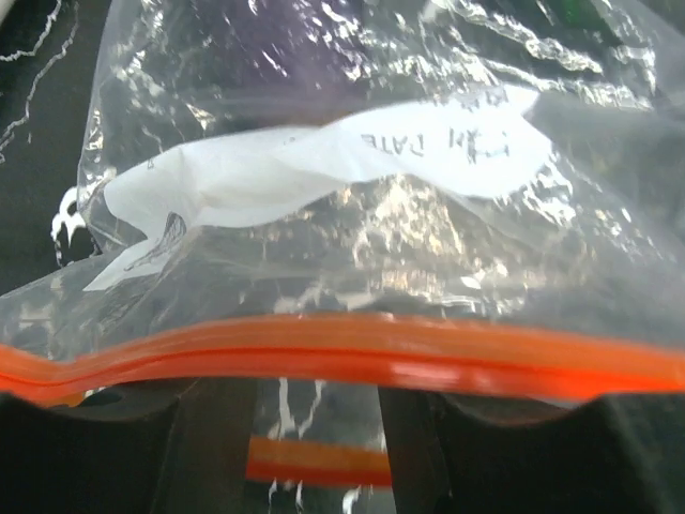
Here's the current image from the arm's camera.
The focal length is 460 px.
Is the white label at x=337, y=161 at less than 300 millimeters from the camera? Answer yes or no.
yes

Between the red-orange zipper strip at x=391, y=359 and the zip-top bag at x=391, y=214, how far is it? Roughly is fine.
~108 millimeters

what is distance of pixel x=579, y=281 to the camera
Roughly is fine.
~200 millimeters

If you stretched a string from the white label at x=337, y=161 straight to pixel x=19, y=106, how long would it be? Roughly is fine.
~150 millimeters

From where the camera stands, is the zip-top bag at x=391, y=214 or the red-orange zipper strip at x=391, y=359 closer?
the red-orange zipper strip

